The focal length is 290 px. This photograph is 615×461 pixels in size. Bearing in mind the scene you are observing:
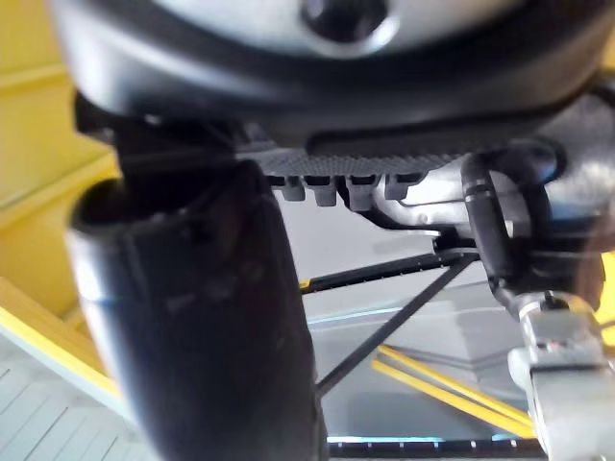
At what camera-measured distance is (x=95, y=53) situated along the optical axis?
0.160ft

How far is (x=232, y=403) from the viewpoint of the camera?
0.063 metres

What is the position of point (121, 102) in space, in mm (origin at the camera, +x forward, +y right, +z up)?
(54, -36, 25)

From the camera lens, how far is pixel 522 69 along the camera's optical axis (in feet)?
0.160

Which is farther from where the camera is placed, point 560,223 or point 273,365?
point 560,223

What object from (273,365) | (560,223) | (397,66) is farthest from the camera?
(560,223)

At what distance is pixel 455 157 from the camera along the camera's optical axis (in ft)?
0.219

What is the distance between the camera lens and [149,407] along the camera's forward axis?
2.37 inches

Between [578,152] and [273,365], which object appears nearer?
[273,365]

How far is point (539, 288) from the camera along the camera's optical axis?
11.9cm

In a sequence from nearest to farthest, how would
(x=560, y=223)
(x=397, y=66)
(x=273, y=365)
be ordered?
(x=397, y=66)
(x=273, y=365)
(x=560, y=223)

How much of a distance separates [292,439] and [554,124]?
15.9 cm

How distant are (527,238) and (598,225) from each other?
0.210ft

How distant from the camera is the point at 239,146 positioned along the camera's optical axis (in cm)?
6.1

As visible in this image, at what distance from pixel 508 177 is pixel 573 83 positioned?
12.0cm

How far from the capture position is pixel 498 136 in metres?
0.058

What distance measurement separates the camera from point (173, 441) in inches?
2.45

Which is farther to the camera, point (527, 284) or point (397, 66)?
point (527, 284)

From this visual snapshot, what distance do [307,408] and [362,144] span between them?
0.071 m

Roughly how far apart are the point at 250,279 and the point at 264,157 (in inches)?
1.09

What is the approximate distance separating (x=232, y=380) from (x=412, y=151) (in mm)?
62

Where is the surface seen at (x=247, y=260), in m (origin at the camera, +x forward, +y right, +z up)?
(0.062, -0.014, -0.005)

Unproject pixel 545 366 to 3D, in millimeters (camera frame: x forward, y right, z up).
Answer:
(125, 100, -57)
